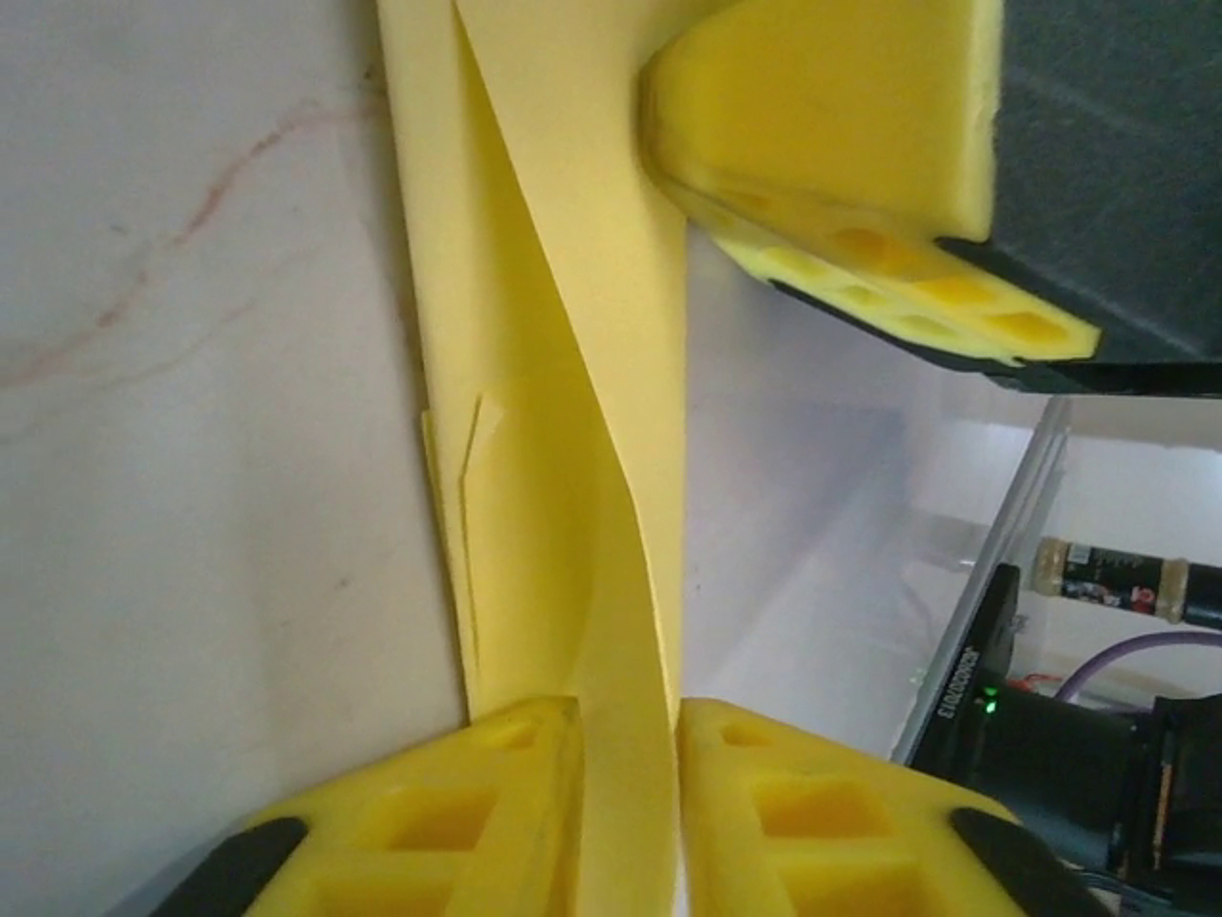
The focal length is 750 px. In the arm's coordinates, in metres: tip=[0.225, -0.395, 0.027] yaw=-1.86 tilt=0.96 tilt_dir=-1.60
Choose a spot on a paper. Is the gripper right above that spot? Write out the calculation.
Paper: at (573, 289)
Going straight down, the gripper lands at: (624, 736)
Offset right in the image ≈ 0.001 m
Offset up in the image ≈ 0.054 m
Image right, in the arm's axes = (cos(yaw), sin(yaw)) = (cos(-1.86), sin(-1.86)) = (-0.285, -0.958)
Image up, in the arm's axes = (-sin(yaw), cos(yaw)) = (0.958, -0.285)
Move = offset right · image right + offset up · image up = 0.001 · (-0.285, -0.958) + 0.054 · (0.958, -0.285) = (0.051, -0.016) m
Target = tip + move = (0.225, -0.395) + (0.051, -0.016) = (0.276, -0.411) m
Length of the move = √(0.051² + (-0.016)²) = 0.053 m
Lined up (within 0.02 m)? 0.053 ≥ 0.02, so no
